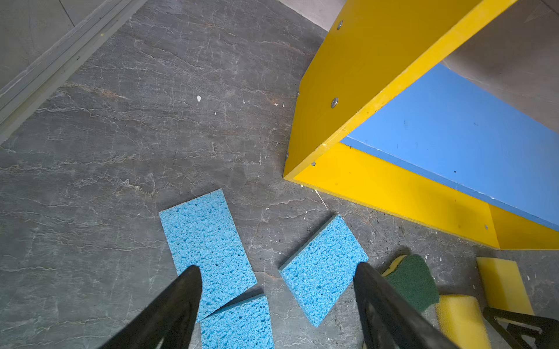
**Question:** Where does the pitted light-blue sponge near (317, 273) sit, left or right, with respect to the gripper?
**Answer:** Right.

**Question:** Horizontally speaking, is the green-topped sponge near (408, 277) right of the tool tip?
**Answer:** Yes.

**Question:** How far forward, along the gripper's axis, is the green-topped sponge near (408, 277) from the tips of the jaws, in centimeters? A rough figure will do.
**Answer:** 13 centimeters.

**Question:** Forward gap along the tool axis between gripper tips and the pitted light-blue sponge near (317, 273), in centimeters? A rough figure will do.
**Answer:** 11 centimeters.

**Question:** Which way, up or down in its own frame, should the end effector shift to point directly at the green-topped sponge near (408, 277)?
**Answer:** Down.

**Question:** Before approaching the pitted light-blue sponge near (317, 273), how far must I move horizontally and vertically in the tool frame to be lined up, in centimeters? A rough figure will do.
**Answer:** Right: 5 centimeters, then down: 15 centimeters.

